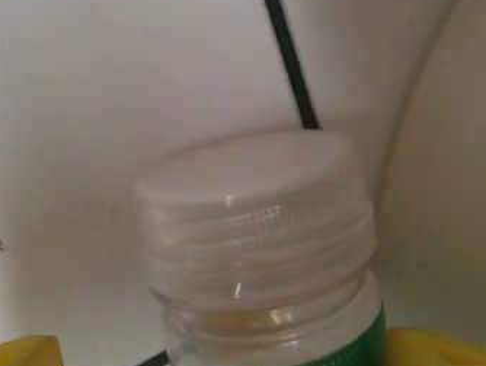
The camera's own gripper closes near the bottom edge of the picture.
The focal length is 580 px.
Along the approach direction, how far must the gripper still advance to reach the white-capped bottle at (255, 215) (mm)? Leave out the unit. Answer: 11
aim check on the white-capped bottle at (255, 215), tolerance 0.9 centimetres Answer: no
